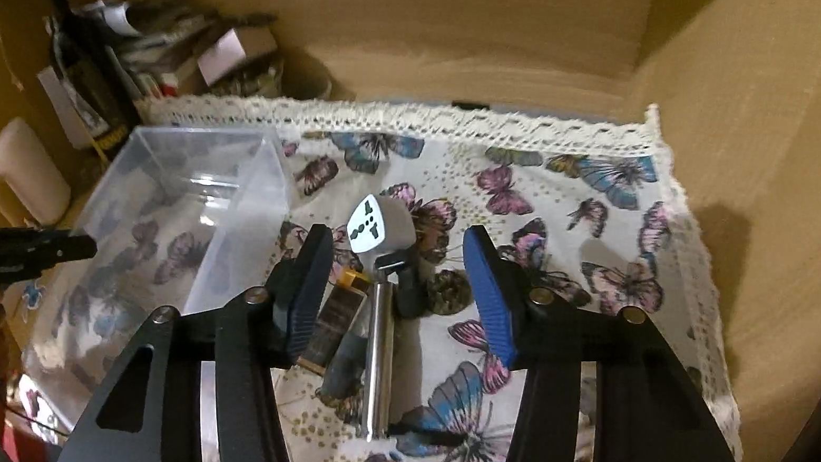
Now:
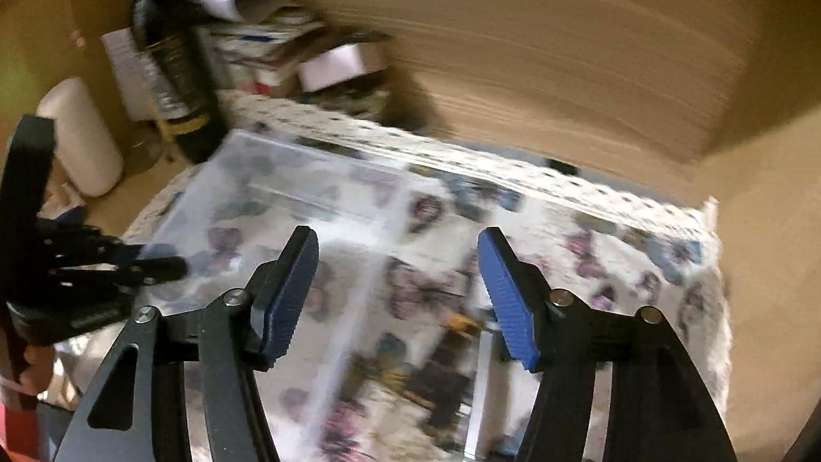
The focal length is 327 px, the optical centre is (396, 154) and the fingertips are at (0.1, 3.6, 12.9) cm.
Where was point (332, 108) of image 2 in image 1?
[225, 93]
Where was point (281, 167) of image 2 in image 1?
[190, 158]
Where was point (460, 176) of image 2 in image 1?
[351, 133]
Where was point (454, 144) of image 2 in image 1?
[342, 102]
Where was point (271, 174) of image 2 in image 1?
[181, 165]
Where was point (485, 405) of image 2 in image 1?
[384, 368]
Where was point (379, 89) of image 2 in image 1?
[270, 68]
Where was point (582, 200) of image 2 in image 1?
[492, 134]
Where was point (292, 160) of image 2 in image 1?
[197, 149]
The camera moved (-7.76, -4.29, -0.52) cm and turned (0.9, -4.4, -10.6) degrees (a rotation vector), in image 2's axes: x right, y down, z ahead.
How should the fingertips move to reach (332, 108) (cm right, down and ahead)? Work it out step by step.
Same point in image 1: (225, 93)
Lens distortion: too large to triangulate
Depth ≈ 33.9 cm
Right of the camera = (x − centre x) × depth ÷ focal length = (332 − 396) × 33.9 ÷ 327 = -6.6 cm
Down from the camera = (y − centre y) × depth ÷ focal length = (108 − 154) × 33.9 ÷ 327 = -4.8 cm
Offset = (right, down, depth) − fingertips = (-6.6, -4.8, 33.9) − (0.1, 3.6, 12.9) = (-6.7, -8.4, 21.0) cm
Would closing now pinch that exact spot? no
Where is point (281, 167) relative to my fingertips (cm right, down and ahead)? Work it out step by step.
Same point in image 1: (190, 158)
Lens distortion: too large to triangulate
Depth ≈ 32.3 cm
Right of the camera ≈ -11.8 cm
Down from the camera ≈ 1.4 cm
Offset = (right, down, depth) − fingertips = (-11.8, 1.4, 32.3) − (0.1, 3.6, 12.9) = (-11.9, -2.2, 19.4) cm
Would closing now pinch that exact spot? no
